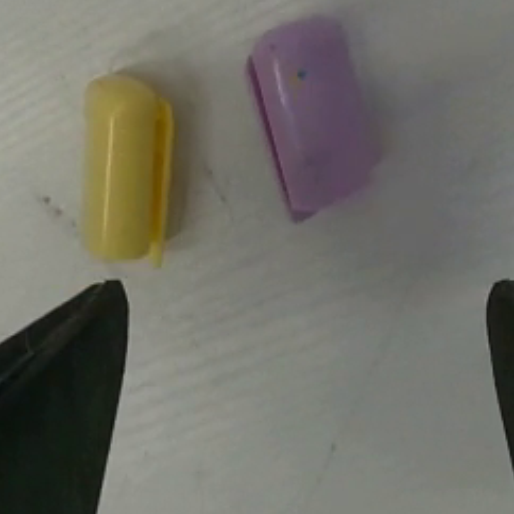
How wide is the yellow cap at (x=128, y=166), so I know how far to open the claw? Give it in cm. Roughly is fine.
around 2cm
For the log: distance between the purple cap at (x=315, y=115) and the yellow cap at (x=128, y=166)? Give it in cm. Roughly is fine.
around 4cm
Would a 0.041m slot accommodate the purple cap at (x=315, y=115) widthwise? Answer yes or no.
yes
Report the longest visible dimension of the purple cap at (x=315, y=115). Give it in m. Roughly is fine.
around 0.04m
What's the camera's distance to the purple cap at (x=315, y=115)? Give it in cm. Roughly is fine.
around 18cm
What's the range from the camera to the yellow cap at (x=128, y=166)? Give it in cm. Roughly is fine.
around 19cm
